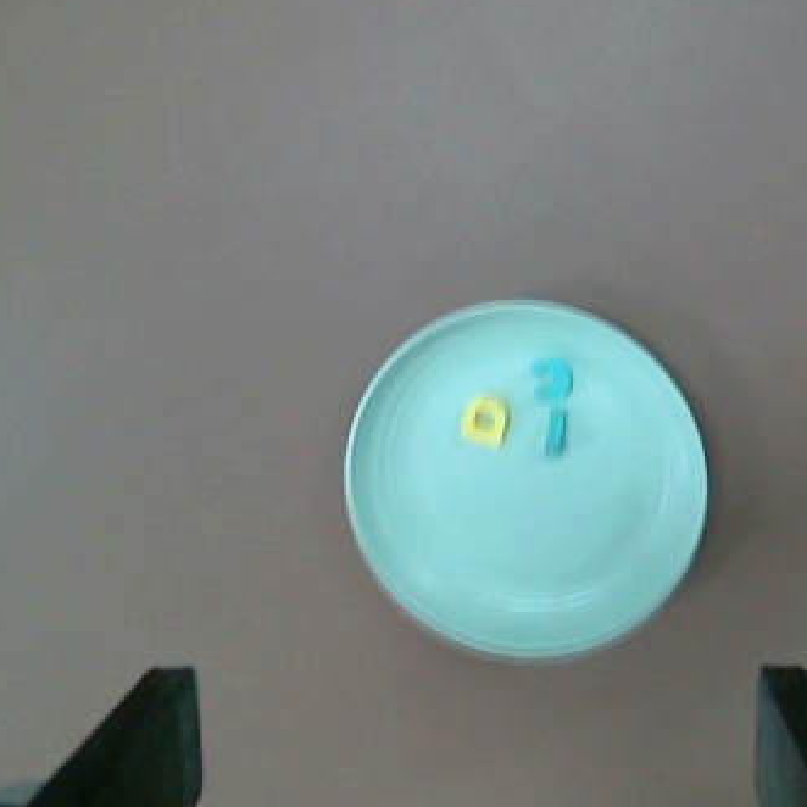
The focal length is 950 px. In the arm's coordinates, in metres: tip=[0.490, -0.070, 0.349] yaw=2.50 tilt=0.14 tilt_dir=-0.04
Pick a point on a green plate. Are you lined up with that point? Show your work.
Green plate: at (537, 544)
Going straight down, the gripper lands at: (600, 337)
Error right in the picture ≈ -0.037 m
Error up in the picture ≈ -0.123 m
Picture right, in the arm's axes = (cos(yaw), sin(yaw)) = (cos(2.50), sin(2.50)) = (-0.801, 0.598)
Picture up, in the arm's axes = (-sin(yaw), cos(yaw)) = (-0.598, -0.801)
Move = error right · picture right + error up · picture up = -0.037 · (-0.801, 0.598) + (-0.123) · (-0.598, -0.801) = (0.103, 0.076) m
Goal = tip + move = (0.490, -0.070) + (0.103, 0.076) = (0.593, 0.006) m
Distance to move = √(0.103² + 0.076²) = 0.128 m
Lined up (within 0.02 m)? 0.128 ≥ 0.02, so no
